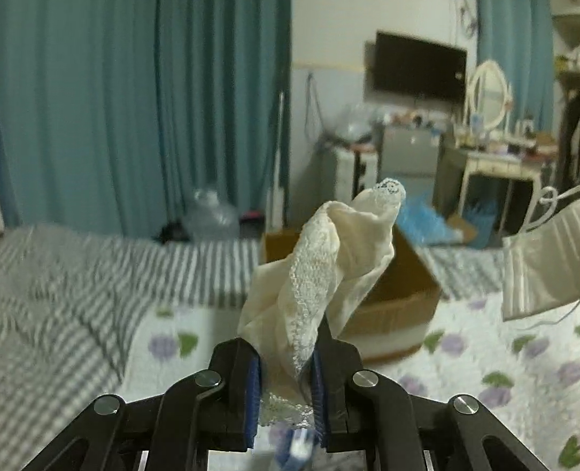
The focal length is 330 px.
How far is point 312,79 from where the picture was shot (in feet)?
6.765

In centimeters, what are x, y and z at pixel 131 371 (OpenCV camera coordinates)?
(-21.4, 18.5, 38.3)

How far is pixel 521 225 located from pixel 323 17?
85.95 inches

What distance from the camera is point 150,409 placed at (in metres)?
0.068

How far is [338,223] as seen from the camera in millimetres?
117

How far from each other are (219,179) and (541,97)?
2798 mm

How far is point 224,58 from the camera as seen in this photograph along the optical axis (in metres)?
1.998

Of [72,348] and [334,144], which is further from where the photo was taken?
[334,144]

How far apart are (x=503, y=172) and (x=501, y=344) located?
1982 mm

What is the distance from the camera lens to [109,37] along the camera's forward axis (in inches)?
49.22

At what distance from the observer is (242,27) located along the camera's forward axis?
1904 millimetres

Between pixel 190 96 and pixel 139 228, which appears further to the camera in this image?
pixel 190 96

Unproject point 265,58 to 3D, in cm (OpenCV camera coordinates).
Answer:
(-15.9, -121.1, 202.3)

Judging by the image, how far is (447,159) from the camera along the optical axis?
2159 mm

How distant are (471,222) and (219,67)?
203.0 cm

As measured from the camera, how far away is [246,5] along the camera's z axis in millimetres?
1840

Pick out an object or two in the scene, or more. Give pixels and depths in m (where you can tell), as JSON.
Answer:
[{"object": "grey striped blanket", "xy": [35, 291], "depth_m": 0.462}, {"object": "open cardboard box", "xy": [393, 301]}, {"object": "mask", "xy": [559, 256]}, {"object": "floral quilt", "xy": [526, 380], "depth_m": 0.335}, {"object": "cream lace-trimmed cloth", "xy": [317, 272]}]

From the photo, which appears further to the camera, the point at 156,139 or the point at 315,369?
the point at 156,139
